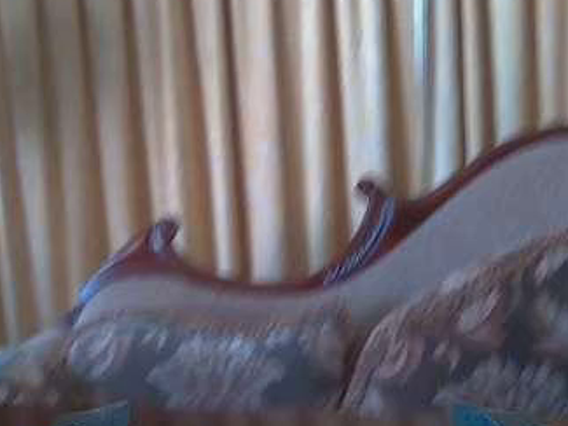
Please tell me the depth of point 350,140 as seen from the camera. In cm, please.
Point 350,140 sits about 230.9 cm away.
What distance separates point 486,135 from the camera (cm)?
Maybe 225.3 cm.
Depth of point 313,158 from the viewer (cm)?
Its depth is about 233.8 cm.
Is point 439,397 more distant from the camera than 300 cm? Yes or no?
No.
